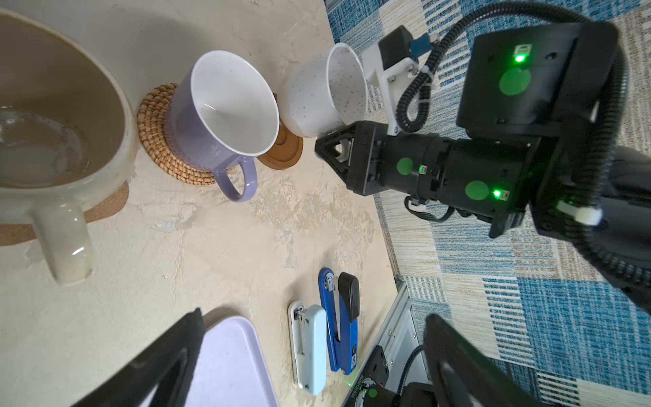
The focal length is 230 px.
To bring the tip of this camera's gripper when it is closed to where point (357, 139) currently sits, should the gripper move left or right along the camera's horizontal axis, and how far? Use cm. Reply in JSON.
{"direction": "right", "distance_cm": 4.3}

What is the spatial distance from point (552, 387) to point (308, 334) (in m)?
0.611

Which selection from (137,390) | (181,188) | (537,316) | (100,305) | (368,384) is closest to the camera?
(137,390)

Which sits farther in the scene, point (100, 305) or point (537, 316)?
point (537, 316)

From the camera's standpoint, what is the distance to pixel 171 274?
22.5 cm

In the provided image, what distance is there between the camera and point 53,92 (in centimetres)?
14.8

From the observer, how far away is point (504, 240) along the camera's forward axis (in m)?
0.480

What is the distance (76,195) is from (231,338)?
0.204 m

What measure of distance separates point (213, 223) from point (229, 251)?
3.6 cm

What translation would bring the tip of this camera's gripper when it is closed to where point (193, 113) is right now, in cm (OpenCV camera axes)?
(-9.2, -11.1, 8.3)

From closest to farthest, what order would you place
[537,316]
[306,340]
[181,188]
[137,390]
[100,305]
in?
[137,390], [100,305], [181,188], [306,340], [537,316]

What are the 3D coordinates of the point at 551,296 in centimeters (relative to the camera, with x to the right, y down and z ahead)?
(47.8, 18.8, 45.6)

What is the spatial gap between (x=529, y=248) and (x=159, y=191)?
641 millimetres

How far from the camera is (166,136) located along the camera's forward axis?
0.228 m

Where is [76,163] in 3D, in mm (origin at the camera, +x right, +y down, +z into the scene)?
(-188, -24, 181)

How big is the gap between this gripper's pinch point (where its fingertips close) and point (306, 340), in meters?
0.245

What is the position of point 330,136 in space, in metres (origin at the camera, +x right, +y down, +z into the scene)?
(0.021, -0.068, 0.276)

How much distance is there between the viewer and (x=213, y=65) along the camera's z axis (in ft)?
0.672

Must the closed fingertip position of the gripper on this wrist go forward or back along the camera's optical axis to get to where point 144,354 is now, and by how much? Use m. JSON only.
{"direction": "back", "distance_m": 0.025}

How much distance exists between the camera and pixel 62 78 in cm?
13.8

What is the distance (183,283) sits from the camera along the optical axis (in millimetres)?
233

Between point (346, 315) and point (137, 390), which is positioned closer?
point (137, 390)

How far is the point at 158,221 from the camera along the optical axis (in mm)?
224

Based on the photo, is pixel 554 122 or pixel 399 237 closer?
pixel 554 122

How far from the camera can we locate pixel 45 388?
0.159 meters

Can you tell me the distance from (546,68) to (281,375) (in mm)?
385

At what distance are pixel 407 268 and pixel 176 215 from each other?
23.48 inches
